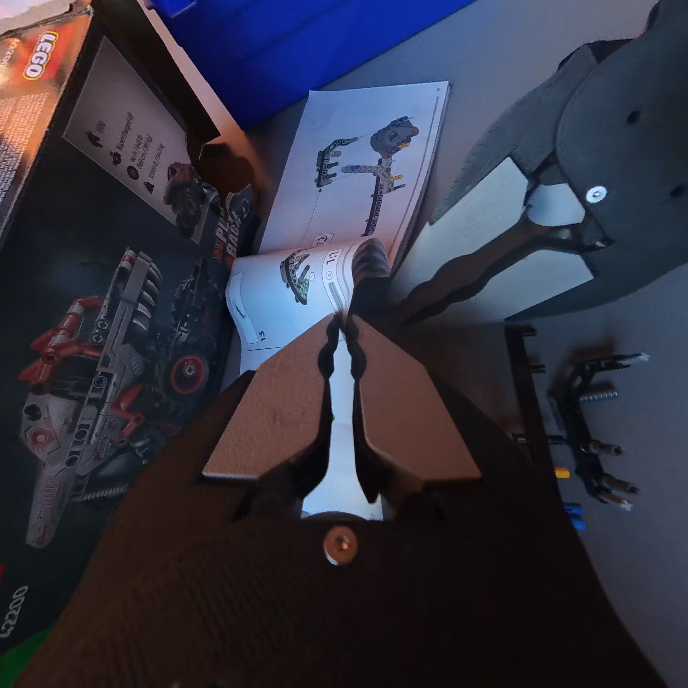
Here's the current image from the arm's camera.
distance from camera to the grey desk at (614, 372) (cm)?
17
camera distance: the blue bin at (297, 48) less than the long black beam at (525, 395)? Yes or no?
No.
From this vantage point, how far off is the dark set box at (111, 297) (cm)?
14
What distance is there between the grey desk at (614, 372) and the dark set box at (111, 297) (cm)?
28
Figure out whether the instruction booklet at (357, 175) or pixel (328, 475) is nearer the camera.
pixel (328, 475)
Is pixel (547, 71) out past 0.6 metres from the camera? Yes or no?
No.
